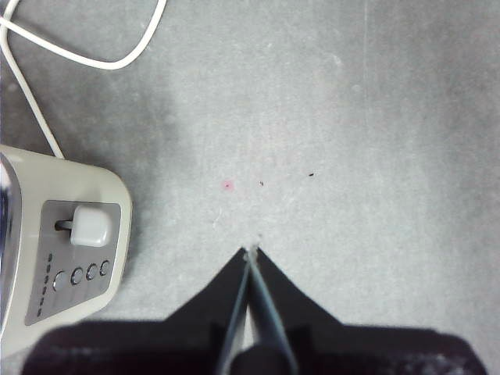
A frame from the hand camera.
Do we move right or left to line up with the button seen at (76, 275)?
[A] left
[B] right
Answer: A
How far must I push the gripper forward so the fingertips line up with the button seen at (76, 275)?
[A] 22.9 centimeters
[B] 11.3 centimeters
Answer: B
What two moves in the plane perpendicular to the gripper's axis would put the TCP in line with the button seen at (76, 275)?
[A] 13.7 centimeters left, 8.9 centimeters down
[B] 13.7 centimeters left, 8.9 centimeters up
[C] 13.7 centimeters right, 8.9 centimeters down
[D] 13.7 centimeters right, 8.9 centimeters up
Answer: A
